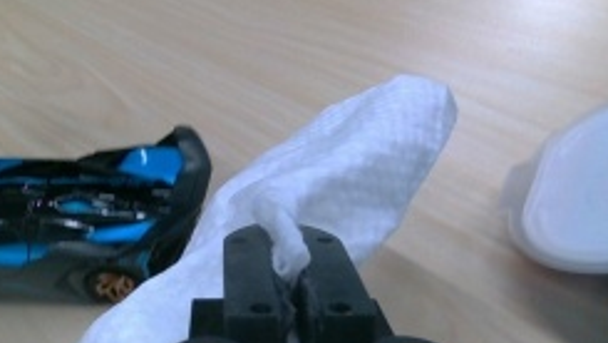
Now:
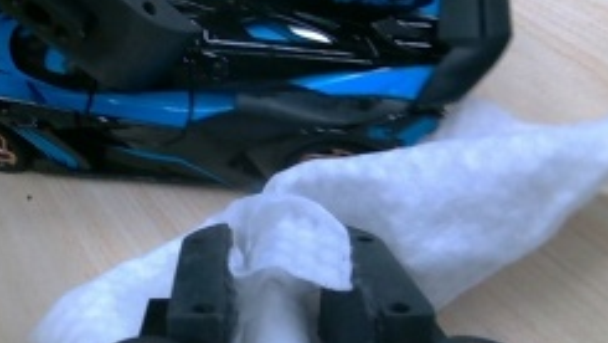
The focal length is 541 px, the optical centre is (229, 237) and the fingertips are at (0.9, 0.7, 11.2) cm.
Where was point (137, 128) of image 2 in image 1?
out of view
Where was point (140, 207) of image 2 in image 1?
[22, 320]
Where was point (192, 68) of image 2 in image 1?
[27, 229]
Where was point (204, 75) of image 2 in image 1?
[35, 233]
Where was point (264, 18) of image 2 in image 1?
[72, 196]
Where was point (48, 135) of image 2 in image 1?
out of view
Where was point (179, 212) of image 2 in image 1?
[47, 322]
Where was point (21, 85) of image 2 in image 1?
out of view
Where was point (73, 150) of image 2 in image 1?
out of view
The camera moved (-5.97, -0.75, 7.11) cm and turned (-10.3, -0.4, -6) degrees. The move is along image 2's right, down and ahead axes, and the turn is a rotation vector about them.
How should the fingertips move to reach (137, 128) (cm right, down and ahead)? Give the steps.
Match in image 1: out of view, so can't triangulate
Depth by eye ≈ 12.2 cm
Right of the camera = (x - centre x) × depth / focal length = (137 - 229) × 12.2 / 541 = -2.1 cm
Down from the camera = (y - centre y) × depth / focal length = (128 - 237) × 12.2 / 541 = -2.5 cm
From the fingertips = (right, down, depth) - fingertips = (-2.1, -2.5, 12.2) - (0.9, 0.7, 11.2) = (-3.0, -3.2, 1.0) cm
Between the fingers? no
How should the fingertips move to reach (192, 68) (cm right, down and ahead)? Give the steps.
Match in image 1: (27, 229)
Lens distortion: small
Corrected for the turn = (27, 229) rotated by (10.3, 0.4, 6) degrees = (34, 109)
Disparity in x = 34 - 192 = -158 px
Pixels from centre = 34 - 229 = -195 px
Depth = (focal length × move right - pixels from centre × move ahead) / disparity = (541 × (-5.97) - (-195) × 7.11) / (-158) = (-3229.77 - (-1386.45)) / (-158) = -1843.32 / (-158) = 11.7 cm
Right of the camera = (x - centre x) × depth / focal length = (192 - 229) × 11.7 / 541 = -0.8 cm
Down from the camera = (y - centre y) × depth / focal length = (68 - 237) × 11.7 / 541 = -3.7 cm
From the fingertips = (right, down, depth) - fingertips = (-0.8, -3.7, 11.7) - (0.9, 0.7, 11.2) = (-1.7, -4.4, 0.5) cm
Between the fingers? no
